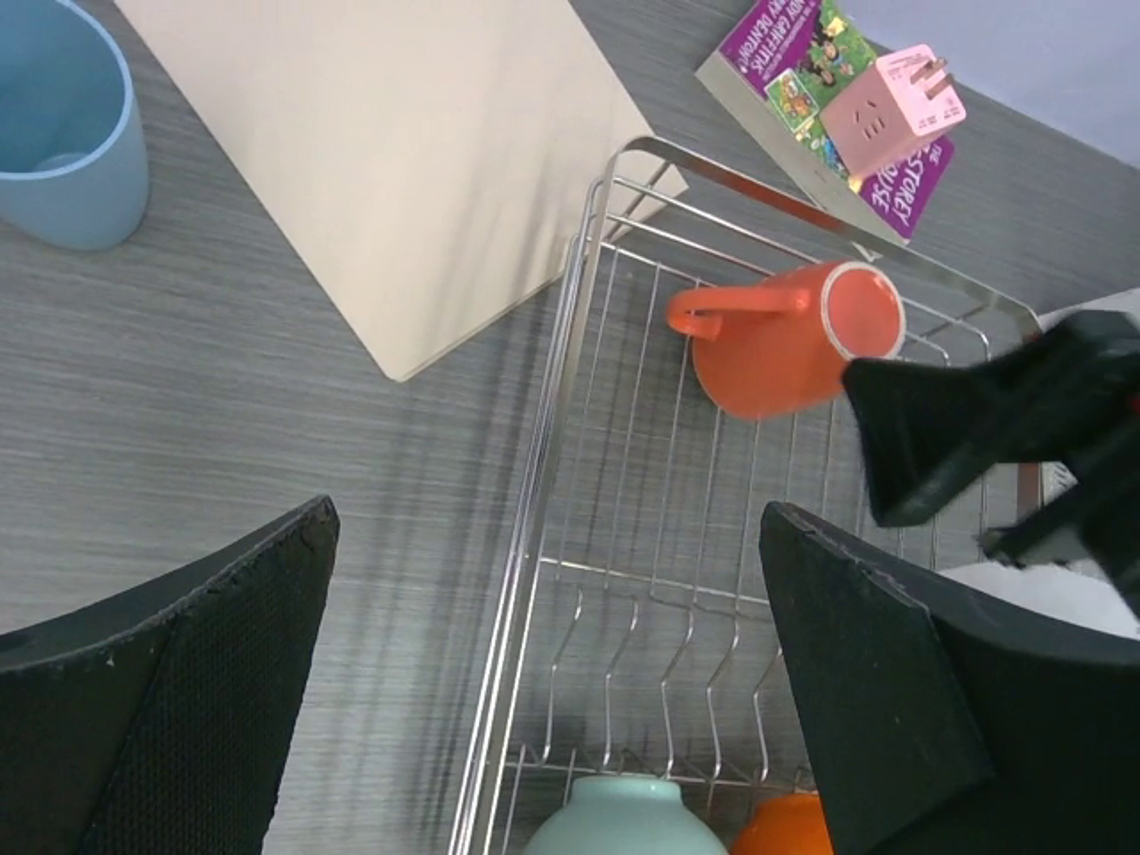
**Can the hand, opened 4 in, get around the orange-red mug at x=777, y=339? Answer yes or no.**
yes

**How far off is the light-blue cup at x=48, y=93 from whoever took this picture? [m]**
0.299 m

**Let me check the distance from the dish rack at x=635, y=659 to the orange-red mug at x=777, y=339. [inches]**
8.1 in

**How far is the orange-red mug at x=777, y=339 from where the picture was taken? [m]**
0.371 m

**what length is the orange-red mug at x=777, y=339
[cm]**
12.0 cm

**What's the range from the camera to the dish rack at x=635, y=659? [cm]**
42.3 cm

